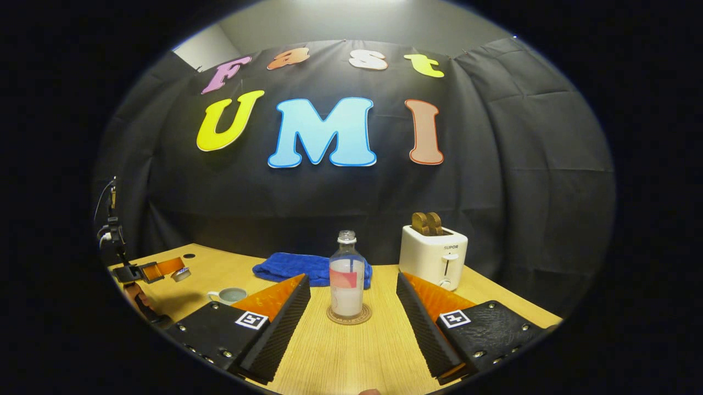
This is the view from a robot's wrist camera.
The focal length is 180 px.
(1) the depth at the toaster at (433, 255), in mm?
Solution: About 321 mm.
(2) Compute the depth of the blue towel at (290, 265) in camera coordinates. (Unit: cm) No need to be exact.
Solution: 44 cm or so.
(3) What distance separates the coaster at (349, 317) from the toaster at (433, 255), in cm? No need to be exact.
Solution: That's roughly 22 cm.
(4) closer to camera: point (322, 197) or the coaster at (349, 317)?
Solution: It's the coaster at (349, 317).
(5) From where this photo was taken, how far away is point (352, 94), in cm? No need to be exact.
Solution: Depth: 54 cm.
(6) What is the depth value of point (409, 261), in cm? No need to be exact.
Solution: Approximately 41 cm.
